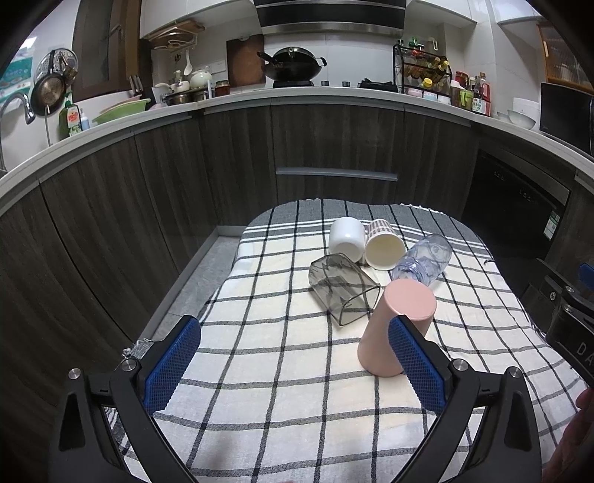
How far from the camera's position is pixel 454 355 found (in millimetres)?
236

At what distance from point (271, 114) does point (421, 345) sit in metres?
1.059

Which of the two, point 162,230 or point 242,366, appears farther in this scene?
point 162,230

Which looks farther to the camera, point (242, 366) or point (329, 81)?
point (329, 81)

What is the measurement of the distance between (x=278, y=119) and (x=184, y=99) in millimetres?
877

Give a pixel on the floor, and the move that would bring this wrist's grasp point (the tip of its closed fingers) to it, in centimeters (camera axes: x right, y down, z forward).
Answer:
[201, 282], offset (-47.0, 11.9, 94.3)

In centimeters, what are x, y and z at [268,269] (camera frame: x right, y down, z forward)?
(-4.6, 3.1, 40.3)

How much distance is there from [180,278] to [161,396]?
1.048 m

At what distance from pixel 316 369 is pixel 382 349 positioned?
0.086 meters

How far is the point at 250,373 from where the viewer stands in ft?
0.785

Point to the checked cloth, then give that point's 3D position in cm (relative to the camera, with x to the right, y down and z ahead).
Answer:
(278, 372), at (-1.9, 14.2, 24.4)

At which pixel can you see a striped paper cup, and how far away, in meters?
[384,243], 0.365 meters

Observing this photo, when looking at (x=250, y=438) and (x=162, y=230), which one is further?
(x=162, y=230)

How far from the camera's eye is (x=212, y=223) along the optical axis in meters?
1.254

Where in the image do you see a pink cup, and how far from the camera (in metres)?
(381, 339), 0.208 metres

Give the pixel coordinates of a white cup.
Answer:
(347, 238)

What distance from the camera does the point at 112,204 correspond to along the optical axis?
546 mm

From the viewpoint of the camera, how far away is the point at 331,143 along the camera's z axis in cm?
93.9

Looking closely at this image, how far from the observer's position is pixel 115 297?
579mm

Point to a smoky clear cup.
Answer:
(343,292)

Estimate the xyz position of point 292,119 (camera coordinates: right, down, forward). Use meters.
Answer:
(-0.008, -0.593, 0.894)

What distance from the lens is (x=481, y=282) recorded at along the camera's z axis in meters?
0.338

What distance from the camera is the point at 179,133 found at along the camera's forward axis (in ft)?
2.706
